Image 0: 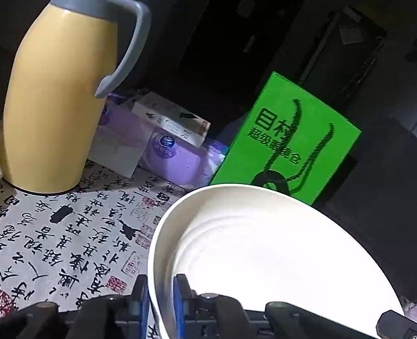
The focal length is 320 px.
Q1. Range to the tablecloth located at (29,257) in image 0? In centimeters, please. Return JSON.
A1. {"answer_cm": 31.2}

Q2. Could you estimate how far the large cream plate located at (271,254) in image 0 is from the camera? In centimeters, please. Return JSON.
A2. {"answer_cm": 22.8}

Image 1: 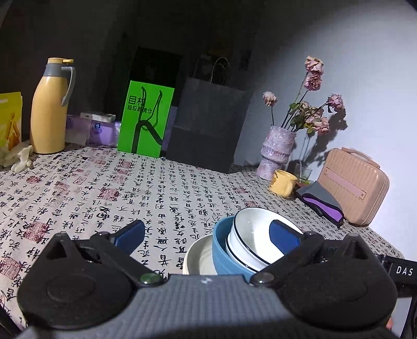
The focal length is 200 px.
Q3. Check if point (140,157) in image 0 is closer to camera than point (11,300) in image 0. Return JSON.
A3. {"answer": false}

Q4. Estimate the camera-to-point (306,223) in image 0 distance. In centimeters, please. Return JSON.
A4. {"answer_cm": 25.3}

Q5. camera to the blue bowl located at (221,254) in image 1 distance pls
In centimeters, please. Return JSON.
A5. {"answer_cm": 19.7}

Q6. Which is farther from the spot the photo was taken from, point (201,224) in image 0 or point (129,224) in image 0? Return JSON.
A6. {"answer": "point (129,224) in image 0"}

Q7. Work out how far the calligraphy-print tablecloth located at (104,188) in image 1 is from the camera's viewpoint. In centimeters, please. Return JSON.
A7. {"answer_cm": 42.1}

